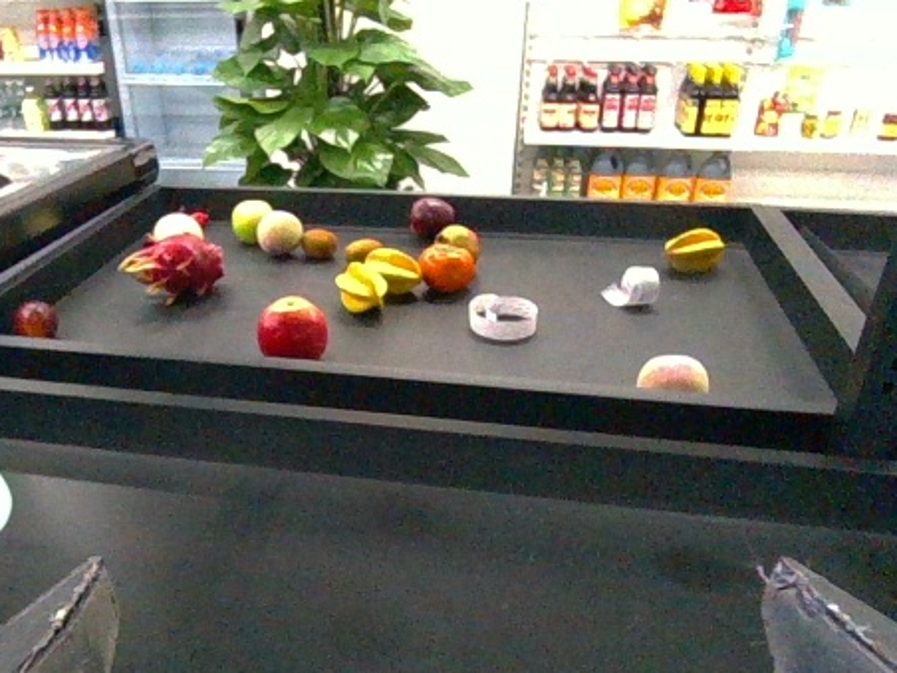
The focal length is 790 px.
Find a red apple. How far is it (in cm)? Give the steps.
Pixel: (292, 322)
Edges: (258, 327), (326, 327)
Size in pixels = 326 − 258 = 68 px
Real size ≈ 9.0 cm
Depth = focal length × real size ÷ size in pixels = 790 × 9.0 ÷ 68 = 104.6 cm
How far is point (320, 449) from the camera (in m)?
0.841
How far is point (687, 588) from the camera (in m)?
0.693
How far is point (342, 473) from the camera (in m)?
0.848
